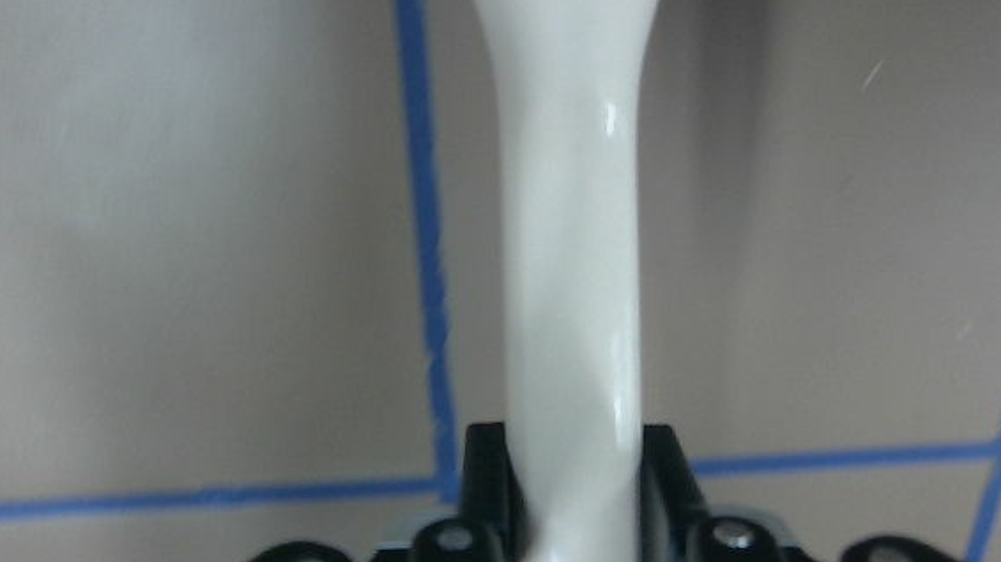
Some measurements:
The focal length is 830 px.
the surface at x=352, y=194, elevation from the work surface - 0.0 cm
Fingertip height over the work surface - 15.6 cm
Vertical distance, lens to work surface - 28.4 cm
